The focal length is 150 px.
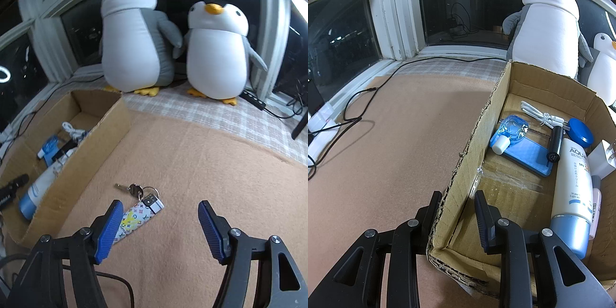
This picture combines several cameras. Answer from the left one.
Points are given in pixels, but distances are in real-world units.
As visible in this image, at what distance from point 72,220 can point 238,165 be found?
0.812 feet

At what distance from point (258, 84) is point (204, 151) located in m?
0.235

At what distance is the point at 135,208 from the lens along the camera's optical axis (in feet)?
0.514

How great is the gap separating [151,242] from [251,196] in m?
0.138

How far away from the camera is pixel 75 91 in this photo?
0.257 metres

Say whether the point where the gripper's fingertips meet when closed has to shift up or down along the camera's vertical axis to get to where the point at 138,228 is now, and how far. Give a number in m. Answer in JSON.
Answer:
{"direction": "down", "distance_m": 0.041}

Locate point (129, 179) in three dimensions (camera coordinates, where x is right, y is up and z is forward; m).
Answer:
(-0.033, -0.035, 0.192)

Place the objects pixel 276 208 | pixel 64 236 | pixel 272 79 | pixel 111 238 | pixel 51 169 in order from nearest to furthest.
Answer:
pixel 111 238 < pixel 276 208 < pixel 64 236 < pixel 51 169 < pixel 272 79

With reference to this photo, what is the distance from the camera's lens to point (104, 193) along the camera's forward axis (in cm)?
18.6

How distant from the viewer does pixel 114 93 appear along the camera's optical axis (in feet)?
0.671

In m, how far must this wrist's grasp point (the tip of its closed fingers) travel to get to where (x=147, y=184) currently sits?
0.061

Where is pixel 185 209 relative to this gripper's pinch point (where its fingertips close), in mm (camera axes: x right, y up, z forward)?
(31, -19, 34)

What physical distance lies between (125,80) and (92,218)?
26.5cm

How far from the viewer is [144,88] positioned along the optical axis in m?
0.305

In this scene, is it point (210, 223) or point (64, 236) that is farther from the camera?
point (64, 236)

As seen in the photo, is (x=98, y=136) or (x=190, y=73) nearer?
(x=98, y=136)

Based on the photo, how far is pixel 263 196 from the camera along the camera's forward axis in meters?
0.149

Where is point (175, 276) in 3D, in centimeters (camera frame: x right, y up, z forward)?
(2.3, -13.2, 11.6)

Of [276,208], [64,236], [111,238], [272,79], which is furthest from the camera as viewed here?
[272,79]

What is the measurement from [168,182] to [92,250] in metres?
0.135

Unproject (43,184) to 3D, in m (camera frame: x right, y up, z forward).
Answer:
(-0.164, -0.042, 0.167)

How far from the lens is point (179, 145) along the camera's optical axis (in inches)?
8.39

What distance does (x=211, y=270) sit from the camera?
0.113 m

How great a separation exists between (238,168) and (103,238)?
7.30 inches

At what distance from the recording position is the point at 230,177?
172 millimetres

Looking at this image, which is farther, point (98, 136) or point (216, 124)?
point (216, 124)

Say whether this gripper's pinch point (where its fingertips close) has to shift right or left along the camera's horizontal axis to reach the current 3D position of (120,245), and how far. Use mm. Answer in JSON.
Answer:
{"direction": "left", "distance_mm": 48}
